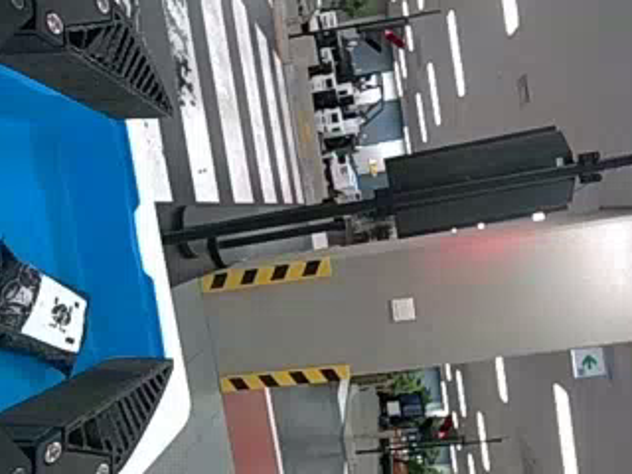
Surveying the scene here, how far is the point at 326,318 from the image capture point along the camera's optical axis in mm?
2500

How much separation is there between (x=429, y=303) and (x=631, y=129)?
5.426 ft

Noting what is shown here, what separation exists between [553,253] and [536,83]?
2268mm

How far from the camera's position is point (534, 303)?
2334 mm

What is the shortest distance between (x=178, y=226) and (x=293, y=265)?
688 millimetres

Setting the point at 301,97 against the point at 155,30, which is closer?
the point at 155,30

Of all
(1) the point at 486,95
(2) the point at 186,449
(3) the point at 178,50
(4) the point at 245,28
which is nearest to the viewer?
(2) the point at 186,449

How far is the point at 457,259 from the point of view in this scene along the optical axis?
93.66 inches

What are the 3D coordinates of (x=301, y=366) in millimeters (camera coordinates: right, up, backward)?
(-85, -764, -2539)

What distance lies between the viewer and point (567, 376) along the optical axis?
3999 mm

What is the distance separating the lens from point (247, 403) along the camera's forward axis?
2.732 m

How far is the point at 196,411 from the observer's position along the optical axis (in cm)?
229.7

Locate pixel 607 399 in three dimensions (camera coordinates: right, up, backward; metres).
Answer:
(2.304, -1.290, -3.298)

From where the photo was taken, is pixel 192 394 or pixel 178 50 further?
pixel 178 50

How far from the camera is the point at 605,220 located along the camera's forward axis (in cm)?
225.8

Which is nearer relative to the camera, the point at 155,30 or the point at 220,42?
the point at 155,30

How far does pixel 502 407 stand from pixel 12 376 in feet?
24.329

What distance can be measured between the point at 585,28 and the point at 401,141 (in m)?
8.892

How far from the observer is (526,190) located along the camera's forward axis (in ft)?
5.416

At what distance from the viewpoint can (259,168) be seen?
4.283 meters

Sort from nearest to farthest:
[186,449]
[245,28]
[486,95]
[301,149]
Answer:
[186,449] → [245,28] → [486,95] → [301,149]

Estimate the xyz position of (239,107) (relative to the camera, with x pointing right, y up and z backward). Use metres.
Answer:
(-0.690, 1.182, -3.923)

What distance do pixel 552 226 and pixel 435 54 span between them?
6.695m
